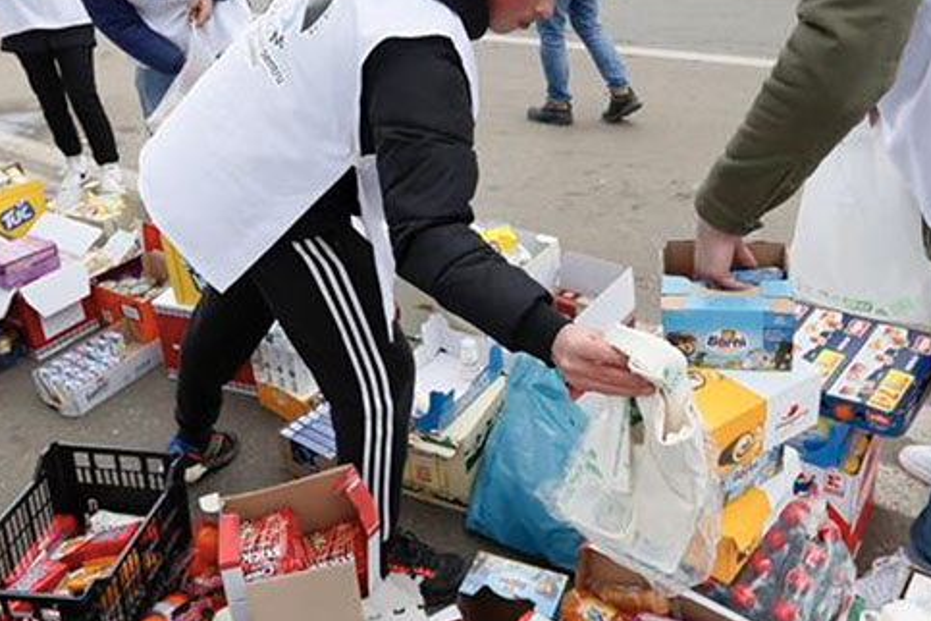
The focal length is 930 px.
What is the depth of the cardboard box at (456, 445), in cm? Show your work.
Opposite edges: (503, 377), (457, 510)
Real size ~ 38.5 cm
Size in the image = sqrt((503 - 457)**2 + (510 - 377)**2) = 141 px
Distance = focal length * real size / size in the image = 930 * 38.5 / 141 = 253.9 cm
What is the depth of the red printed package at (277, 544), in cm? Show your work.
Opposite edges: (274, 511), (274, 575)
Real size ~ 13.0 cm
Size in the image = 575 - 511 = 64 px
Distance = focal length * real size / size in the image = 930 * 13.0 / 64 = 188.9 cm
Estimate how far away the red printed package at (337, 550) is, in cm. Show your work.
Opposite edges: (359, 526), (359, 595)
Real size ~ 14.4 cm
Size in the image = 595 - 526 = 69 px
Distance = focal length * real size / size in the image = 930 * 14.4 / 69 = 194.1 cm
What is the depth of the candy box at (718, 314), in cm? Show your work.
Opposite edges: (659, 306), (796, 306)
Real size ~ 28.6 cm
Size in the image = 796 - 659 = 137 px
Distance = focal length * real size / size in the image = 930 * 28.6 / 137 = 194.1 cm
